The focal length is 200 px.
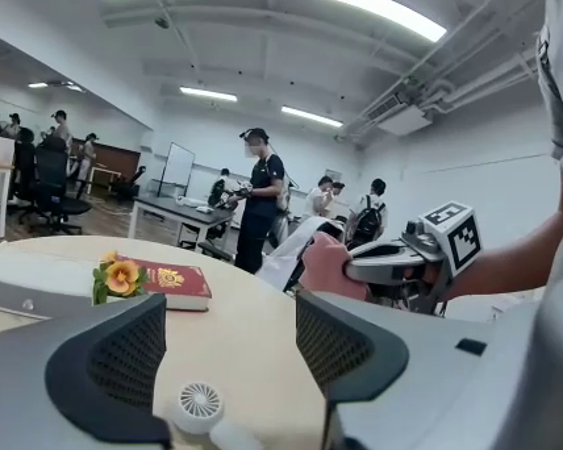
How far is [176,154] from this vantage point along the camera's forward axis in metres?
3.81

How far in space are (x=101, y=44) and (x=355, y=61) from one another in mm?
4352

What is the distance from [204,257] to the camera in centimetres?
85.0

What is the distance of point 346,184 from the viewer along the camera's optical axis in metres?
5.26

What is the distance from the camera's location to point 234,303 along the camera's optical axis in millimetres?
586

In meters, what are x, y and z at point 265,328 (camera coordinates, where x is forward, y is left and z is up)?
(0.519, 0.035, -0.278)

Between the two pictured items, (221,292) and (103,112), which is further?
(103,112)

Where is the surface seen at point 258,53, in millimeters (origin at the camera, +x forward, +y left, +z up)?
(2700, 246, 2939)

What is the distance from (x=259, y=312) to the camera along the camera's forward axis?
58.8 cm

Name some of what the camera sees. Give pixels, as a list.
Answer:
- fan (201,408)

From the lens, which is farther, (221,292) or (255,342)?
(221,292)

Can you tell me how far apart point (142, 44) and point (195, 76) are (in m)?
1.36

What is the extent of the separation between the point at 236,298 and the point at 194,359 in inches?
11.87

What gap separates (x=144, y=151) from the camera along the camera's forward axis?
4342 mm

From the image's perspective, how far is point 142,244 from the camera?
2.378 ft

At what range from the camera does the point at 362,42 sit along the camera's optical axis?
2.15 m

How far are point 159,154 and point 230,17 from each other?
387.4cm

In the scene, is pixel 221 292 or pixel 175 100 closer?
pixel 221 292
